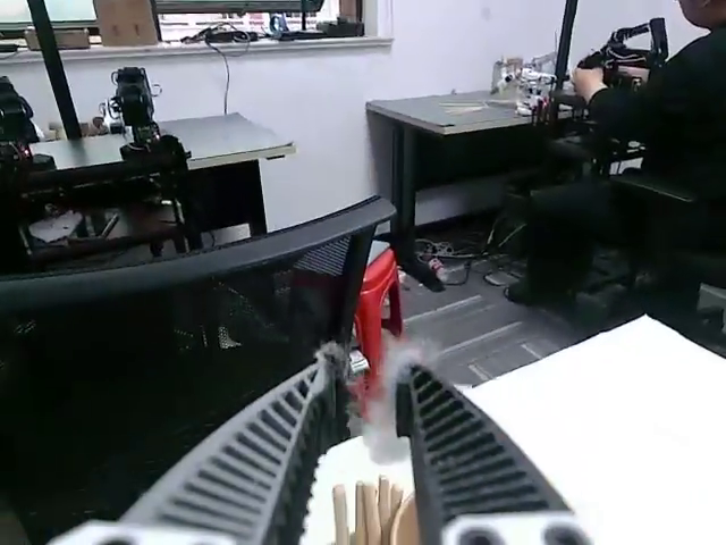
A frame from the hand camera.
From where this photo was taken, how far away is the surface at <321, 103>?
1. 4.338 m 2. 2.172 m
2.
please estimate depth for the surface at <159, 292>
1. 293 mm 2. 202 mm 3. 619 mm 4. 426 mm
4.
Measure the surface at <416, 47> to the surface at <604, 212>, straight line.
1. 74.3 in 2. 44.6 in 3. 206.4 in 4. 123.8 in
2.
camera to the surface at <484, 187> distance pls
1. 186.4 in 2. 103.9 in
2.
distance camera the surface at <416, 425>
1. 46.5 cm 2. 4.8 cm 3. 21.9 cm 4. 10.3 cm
4.
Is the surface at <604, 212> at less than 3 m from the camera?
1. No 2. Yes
2.
